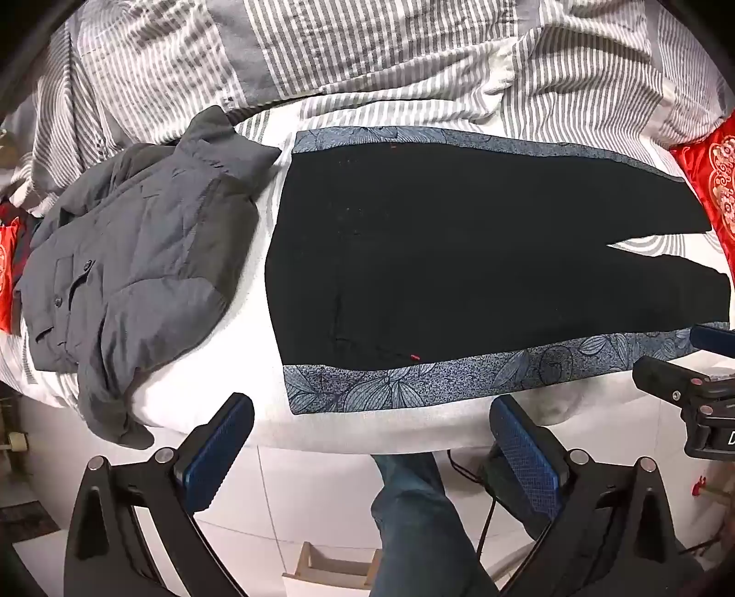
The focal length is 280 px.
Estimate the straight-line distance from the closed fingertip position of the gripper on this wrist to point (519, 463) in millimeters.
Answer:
76

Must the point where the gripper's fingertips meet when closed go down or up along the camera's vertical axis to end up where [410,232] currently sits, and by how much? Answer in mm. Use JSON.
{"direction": "up", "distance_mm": 120}

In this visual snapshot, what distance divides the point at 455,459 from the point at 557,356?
587 mm

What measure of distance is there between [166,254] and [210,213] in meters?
0.072

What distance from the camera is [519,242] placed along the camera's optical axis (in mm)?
281

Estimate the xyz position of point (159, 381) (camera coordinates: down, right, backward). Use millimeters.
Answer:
(94, -299, -316)

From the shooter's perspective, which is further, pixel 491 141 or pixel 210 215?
pixel 491 141

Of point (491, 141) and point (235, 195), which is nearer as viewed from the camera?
point (235, 195)

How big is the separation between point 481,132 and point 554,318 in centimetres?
30.5

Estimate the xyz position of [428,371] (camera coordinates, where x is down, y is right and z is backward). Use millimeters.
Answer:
(54, 57, -266)

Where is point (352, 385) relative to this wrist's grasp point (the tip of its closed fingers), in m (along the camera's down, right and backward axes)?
(0.034, -0.016, -0.142)

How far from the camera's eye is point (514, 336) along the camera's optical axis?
0.864 feet

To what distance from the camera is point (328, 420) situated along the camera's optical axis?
293 millimetres

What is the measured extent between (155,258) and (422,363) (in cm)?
32.4

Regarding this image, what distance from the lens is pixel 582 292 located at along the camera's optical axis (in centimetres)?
26.6

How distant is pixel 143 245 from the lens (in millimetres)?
258

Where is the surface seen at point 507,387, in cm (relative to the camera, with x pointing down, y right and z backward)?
(7.7, 14.6, -26.7)

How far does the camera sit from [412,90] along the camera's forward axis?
33.6 cm

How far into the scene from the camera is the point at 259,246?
1.038ft

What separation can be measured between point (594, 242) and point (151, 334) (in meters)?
0.556

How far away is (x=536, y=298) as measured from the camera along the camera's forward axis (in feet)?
0.877

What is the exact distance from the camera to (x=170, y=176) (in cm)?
25.4

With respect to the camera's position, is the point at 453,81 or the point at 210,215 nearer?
the point at 210,215

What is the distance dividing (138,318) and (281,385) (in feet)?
0.637

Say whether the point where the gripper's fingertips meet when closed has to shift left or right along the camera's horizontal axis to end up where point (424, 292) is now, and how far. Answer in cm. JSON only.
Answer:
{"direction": "right", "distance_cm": 5.3}
